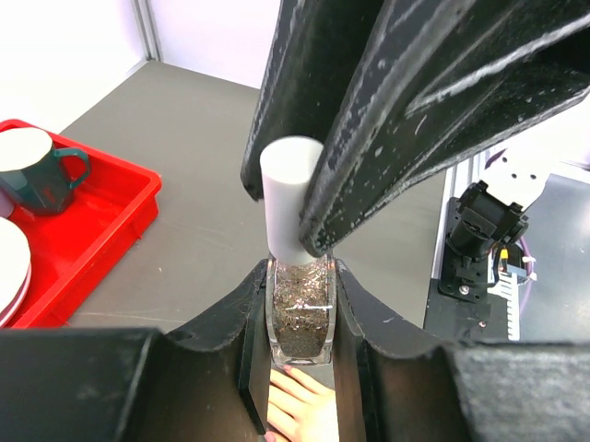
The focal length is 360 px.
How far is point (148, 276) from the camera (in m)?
0.504
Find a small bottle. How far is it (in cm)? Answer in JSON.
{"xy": [300, 290], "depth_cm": 10.3}
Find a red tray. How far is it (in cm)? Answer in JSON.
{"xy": [76, 244], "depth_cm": 52.1}
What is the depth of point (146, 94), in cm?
76.1
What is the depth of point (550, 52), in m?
0.083
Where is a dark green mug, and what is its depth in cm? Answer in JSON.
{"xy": [35, 180], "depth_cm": 47.8}
